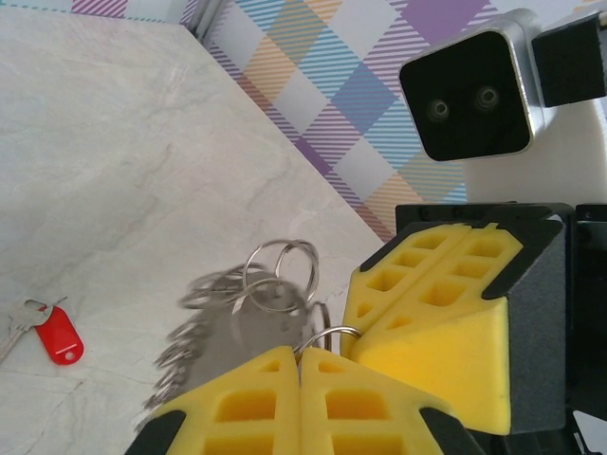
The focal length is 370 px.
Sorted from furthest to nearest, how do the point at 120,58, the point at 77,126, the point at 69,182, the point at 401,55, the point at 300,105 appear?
1. the point at 300,105
2. the point at 401,55
3. the point at 120,58
4. the point at 77,126
5. the point at 69,182

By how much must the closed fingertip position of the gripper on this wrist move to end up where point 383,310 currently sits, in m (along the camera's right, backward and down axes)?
(0.022, -0.007, -0.013)

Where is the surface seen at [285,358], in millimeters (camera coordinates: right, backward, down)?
(-3, -83, 29)

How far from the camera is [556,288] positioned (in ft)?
0.33

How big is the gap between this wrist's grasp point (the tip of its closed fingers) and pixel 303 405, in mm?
28

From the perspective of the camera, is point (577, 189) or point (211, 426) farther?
point (577, 189)

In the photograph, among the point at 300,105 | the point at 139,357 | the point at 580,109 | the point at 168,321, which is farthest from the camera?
the point at 300,105

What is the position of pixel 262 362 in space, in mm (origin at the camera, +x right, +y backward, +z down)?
(-8, -82, 29)

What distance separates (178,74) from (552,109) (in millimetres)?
565

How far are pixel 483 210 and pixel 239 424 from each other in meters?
0.12

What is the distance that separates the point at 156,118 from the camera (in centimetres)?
48.4

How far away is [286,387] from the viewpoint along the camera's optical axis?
7.1 cm

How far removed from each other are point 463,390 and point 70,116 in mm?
458

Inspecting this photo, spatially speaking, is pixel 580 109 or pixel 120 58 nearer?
pixel 580 109

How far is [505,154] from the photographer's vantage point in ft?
0.42

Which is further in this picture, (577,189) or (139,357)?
(139,357)

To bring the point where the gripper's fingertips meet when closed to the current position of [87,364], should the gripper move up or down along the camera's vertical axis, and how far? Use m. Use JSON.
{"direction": "down", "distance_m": 0.066}

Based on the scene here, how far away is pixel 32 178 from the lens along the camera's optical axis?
33.6cm

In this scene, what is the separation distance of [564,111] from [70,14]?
0.61 metres

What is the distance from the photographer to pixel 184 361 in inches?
12.62

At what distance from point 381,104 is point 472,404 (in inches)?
24.12

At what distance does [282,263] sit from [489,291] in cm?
38.1

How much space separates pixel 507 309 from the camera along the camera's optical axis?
8.7 cm

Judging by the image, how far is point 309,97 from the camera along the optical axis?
692mm

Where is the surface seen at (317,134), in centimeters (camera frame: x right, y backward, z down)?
(3.6, -71.1, -18.1)

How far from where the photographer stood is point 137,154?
1.405 ft

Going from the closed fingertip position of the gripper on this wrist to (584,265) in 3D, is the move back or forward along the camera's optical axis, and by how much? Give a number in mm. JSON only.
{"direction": "forward", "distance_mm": 29}
